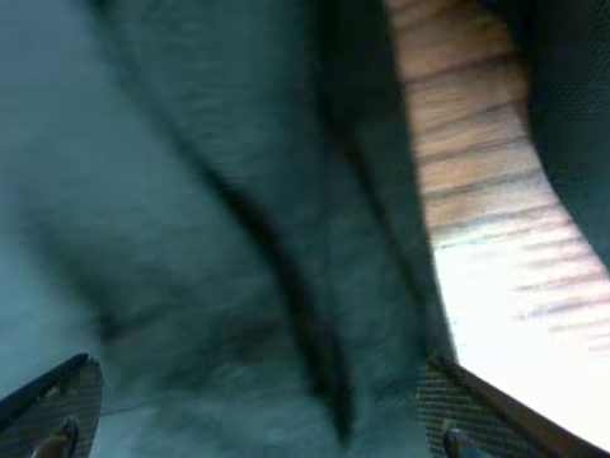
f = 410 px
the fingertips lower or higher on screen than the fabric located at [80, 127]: lower
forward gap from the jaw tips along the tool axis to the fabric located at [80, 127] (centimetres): 2.3
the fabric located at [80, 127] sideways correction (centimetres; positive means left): 4.1
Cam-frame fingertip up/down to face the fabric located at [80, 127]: up
